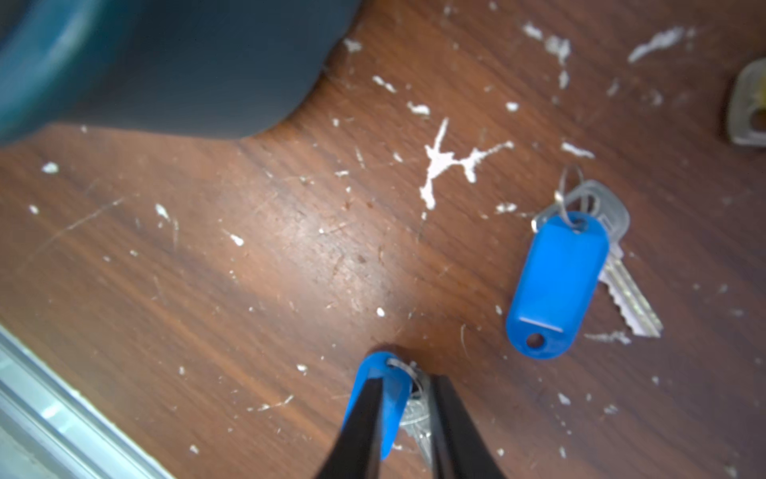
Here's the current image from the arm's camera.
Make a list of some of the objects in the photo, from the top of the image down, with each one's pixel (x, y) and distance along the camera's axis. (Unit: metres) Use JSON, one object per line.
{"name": "silver key", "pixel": [597, 200], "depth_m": 0.087}
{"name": "blue key tag", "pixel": [558, 282], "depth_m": 0.087}
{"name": "blue key tag", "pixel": [397, 384], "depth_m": 0.101}
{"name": "silver key", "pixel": [415, 420], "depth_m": 0.107}

